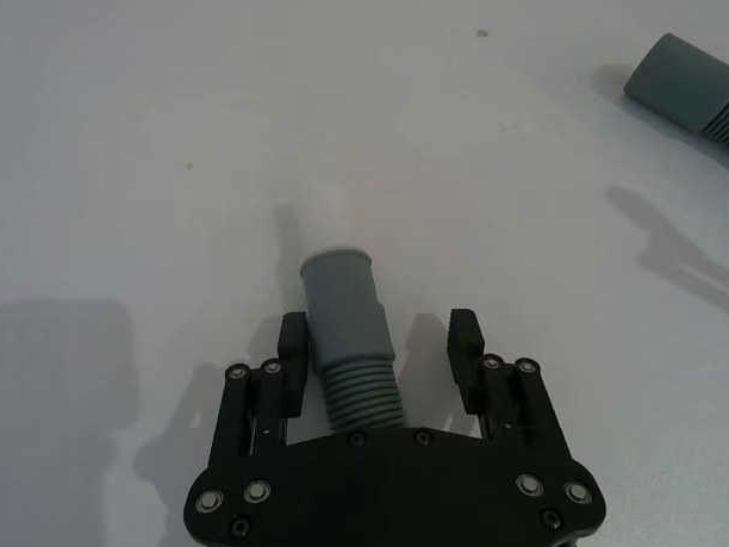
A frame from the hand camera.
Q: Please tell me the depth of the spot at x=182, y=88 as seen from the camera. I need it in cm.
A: About 17.7 centimetres
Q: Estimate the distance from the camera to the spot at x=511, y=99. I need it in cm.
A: About 19.7 centimetres
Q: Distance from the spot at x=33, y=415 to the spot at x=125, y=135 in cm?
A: About 9.7 centimetres
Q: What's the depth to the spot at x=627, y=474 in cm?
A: About 14.2 centimetres
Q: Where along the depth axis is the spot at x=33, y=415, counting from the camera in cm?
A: About 12.7 centimetres
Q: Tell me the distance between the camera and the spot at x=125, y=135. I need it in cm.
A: About 16.6 centimetres
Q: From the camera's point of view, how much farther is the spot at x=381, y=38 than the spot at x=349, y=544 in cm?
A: About 11.7 centimetres
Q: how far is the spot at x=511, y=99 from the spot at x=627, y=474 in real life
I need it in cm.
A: About 14.7 centimetres
